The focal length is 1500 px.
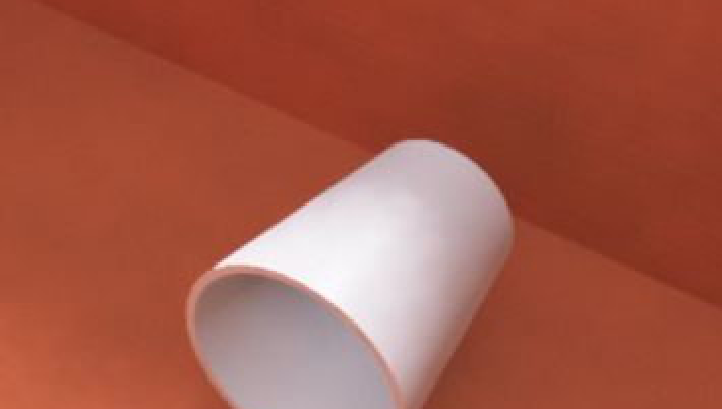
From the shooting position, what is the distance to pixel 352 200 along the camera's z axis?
46.1 centimetres

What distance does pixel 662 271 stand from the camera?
0.537 m

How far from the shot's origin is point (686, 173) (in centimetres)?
50.5

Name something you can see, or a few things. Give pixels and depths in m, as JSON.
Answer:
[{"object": "cup", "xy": [381, 275], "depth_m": 0.437}]

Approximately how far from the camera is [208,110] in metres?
0.602
